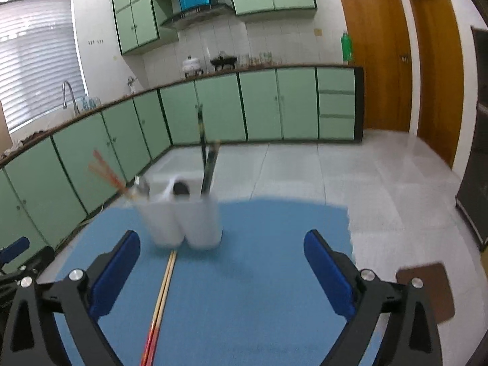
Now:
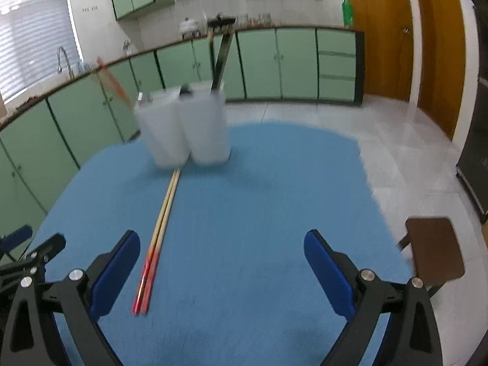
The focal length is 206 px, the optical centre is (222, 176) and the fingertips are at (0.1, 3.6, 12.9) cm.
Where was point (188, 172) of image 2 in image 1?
[183, 255]
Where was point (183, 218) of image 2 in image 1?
[178, 301]
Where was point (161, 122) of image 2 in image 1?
[158, 215]
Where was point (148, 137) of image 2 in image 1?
[147, 224]
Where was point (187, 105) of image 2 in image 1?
[180, 205]
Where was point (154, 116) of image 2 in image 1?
[152, 210]
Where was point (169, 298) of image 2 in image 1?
[167, 364]
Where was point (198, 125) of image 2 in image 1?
[190, 220]
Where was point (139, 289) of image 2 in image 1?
[144, 356]
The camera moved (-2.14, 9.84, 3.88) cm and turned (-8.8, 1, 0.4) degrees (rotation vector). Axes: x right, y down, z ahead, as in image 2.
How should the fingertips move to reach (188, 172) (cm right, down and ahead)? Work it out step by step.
In image 1: (183, 255)
Lens distortion: too large to triangulate
Depth ≈ 33.6 cm
Right of the camera = (x - centre x) · depth / focal length = (188 - 222) · 33.6 / 206 = -5.5 cm
Down from the camera = (y - centre y) · depth / focal length = (172 - 176) · 33.6 / 206 = -0.7 cm
From the fingertips = (right, down, depth) - fingertips = (-5.5, -0.7, 33.6) - (0.1, 3.6, 12.9) = (-5.6, -4.3, 20.7) cm
If I closed now, would that point be between the fingertips? no
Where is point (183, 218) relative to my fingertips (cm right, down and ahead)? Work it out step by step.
In image 1: (178, 301)
Lens distortion: too large to triangulate
Depth ≈ 25.9 cm
Right of the camera ≈ -5.1 cm
Down from the camera ≈ 5.4 cm
From the fingertips = (right, down, depth) - fingertips = (-5.1, 5.4, 25.9) - (0.1, 3.6, 12.9) = (-5.2, 1.8, 13.0) cm
If I closed now, would that point be between the fingertips? no
